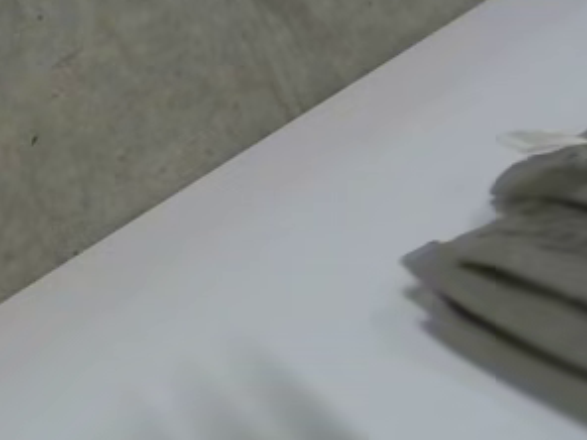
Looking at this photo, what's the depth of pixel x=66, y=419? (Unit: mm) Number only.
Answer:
392
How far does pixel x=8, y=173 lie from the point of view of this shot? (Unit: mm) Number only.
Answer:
611
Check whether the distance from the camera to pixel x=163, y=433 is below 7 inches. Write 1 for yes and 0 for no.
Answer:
0
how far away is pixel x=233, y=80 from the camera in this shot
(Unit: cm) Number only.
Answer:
67.1
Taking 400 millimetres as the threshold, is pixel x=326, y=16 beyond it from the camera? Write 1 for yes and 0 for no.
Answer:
1
